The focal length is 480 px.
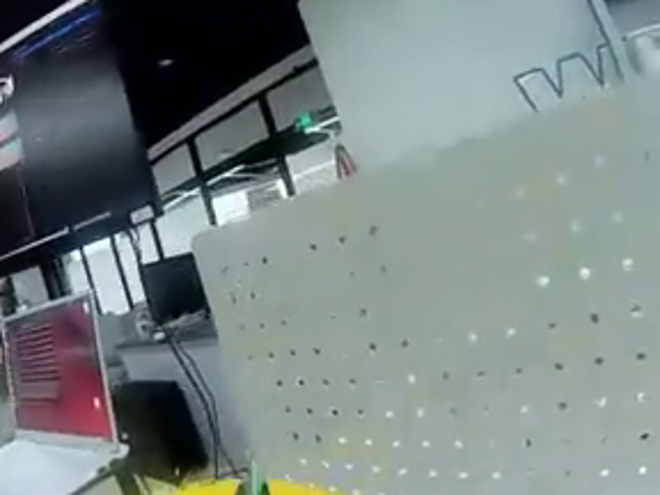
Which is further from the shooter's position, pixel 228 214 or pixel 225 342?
pixel 228 214

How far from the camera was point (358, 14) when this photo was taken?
9.198 feet

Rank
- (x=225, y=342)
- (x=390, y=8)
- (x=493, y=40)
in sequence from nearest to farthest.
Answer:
(x=225, y=342) < (x=493, y=40) < (x=390, y=8)

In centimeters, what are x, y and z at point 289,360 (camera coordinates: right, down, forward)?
(-3.1, 9.3, 39.0)

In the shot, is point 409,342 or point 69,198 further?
point 69,198

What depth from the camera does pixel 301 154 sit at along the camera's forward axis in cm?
415.8

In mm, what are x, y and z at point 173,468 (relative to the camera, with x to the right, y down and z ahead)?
(-831, 1235, 2389)

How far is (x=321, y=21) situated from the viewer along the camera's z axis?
2941 mm

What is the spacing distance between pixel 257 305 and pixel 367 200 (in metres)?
0.141

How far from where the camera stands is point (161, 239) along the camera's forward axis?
5597 millimetres

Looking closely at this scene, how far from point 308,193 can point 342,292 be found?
7.4 centimetres

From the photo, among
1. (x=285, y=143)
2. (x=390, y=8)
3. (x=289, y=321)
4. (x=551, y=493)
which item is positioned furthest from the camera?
(x=285, y=143)

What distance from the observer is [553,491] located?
27.1 centimetres

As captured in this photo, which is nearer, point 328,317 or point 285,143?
point 328,317

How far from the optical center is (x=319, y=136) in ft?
13.175

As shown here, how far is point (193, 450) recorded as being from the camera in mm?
2431

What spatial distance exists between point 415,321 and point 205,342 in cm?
239.3

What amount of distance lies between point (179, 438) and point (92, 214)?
2.215 metres

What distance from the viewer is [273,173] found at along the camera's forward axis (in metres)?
4.410

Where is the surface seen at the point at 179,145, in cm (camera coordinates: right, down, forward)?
(-160.7, -112.2, 502.1)

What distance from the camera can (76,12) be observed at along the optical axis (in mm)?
565

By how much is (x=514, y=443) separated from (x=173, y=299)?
111.08 inches

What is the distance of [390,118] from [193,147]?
2.786 m
